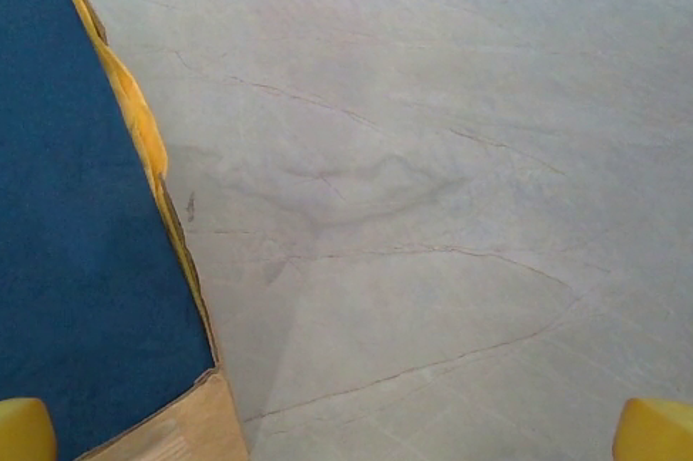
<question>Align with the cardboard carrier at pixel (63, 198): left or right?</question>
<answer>Left</answer>
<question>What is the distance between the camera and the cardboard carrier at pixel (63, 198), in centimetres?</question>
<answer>14.8 centimetres</answer>
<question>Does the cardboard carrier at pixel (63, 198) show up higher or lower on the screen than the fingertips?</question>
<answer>Higher</answer>
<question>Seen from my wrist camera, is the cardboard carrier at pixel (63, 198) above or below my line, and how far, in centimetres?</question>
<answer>Up: 1.3 centimetres</answer>
